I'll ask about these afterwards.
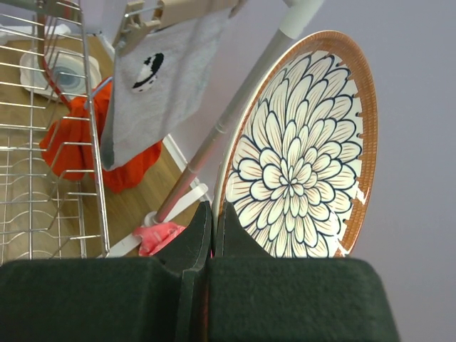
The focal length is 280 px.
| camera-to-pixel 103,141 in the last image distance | 40.8 cm. |
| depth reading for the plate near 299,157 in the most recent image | 20.1 cm. |
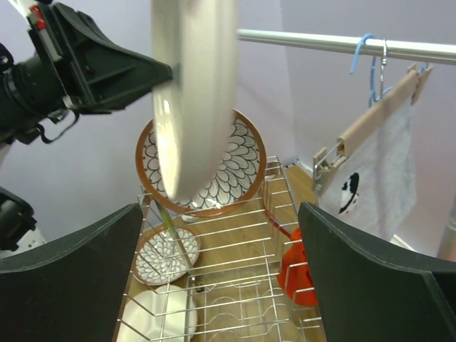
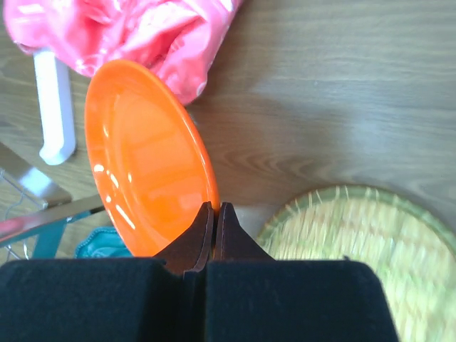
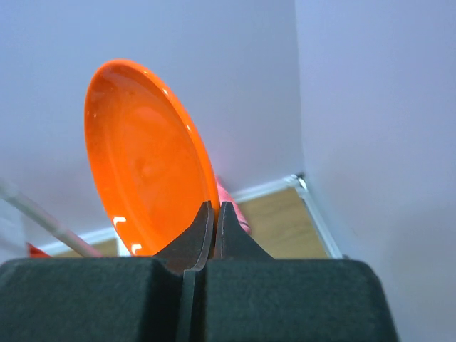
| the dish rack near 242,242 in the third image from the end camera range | 78.8 cm. |
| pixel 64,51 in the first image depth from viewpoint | 78.5 cm. |
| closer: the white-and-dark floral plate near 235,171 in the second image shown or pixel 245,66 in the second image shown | The white-and-dark floral plate near 235,171 in the second image shown. |
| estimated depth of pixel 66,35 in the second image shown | 25.5 cm. |
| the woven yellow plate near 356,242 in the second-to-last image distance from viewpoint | 23.3 cm. |
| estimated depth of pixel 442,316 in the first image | 47.9 cm. |
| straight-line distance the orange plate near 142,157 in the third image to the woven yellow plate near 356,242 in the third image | 18.6 cm. |
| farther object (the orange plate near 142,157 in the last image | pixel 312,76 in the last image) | Pixel 312,76 in the last image. |
